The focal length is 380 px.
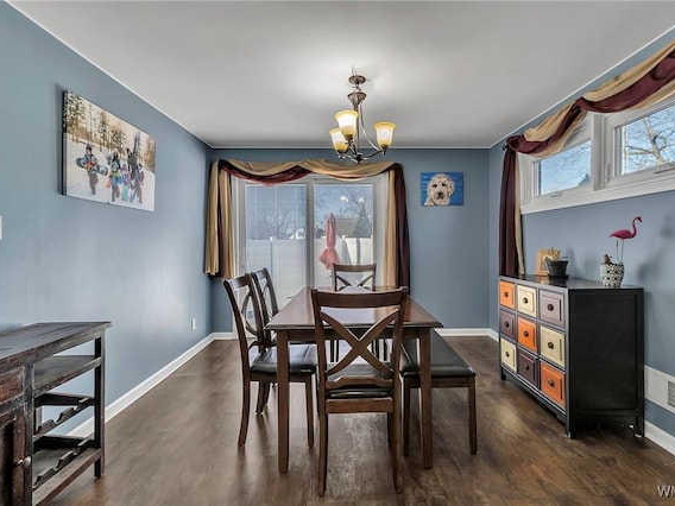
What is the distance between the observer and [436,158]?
473 centimetres

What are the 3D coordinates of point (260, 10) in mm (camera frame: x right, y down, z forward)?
(-386, -1233, 1930)

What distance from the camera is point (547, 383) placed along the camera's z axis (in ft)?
8.29

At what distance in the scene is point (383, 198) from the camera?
480 cm

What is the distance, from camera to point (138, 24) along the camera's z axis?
6.80 ft

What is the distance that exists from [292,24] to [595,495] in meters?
2.79

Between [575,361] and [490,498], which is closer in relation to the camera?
[490,498]

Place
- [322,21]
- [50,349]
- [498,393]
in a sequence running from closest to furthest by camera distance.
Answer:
[50,349]
[322,21]
[498,393]

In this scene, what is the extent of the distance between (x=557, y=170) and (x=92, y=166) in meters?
3.73

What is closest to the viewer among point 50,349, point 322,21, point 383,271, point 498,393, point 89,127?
point 50,349

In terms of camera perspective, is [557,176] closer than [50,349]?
No

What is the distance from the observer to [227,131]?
4052 mm

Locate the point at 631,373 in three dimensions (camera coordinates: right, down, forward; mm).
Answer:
(1808, 740, 2270)

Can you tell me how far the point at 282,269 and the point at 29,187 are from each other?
302 cm

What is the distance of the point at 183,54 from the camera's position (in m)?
2.38

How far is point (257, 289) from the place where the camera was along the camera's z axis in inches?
108

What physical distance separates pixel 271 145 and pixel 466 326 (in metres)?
3.31

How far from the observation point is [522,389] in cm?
302

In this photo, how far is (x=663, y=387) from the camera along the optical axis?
7.01ft

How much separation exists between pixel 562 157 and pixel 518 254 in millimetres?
1053

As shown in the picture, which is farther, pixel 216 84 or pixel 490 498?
pixel 216 84

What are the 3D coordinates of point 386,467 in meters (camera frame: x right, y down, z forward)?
(0.26, 1.14, 2.00)

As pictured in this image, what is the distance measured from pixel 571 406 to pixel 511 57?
2227 mm
